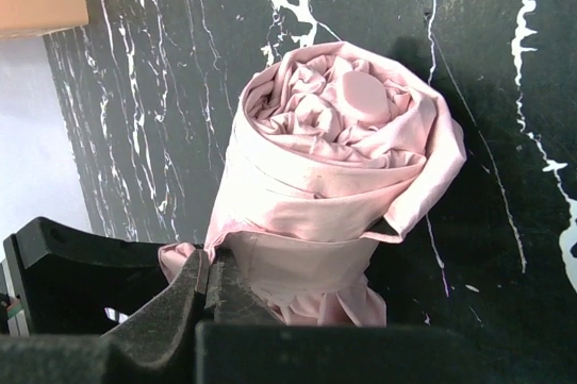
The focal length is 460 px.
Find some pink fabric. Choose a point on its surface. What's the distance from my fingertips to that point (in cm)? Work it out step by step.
Where the fingertips would meet: at (210, 260), depth ≈ 14.9 cm
Pink fabric: at (345, 155), depth ≈ 13.0 cm
Forward = object depth - fingertip depth = 13.0 - 14.9 = -1.9 cm
Right of the fingertips ≈ 3.9 cm
Down from the fingertips ≈ -3.2 cm
Distance = √(forward² + right² + down²) = √((-1.9)² + 3.9² + (-3.2)²) = 5.4 cm
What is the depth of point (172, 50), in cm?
29.4
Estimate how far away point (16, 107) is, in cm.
71.4
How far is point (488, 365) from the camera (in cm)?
14.7
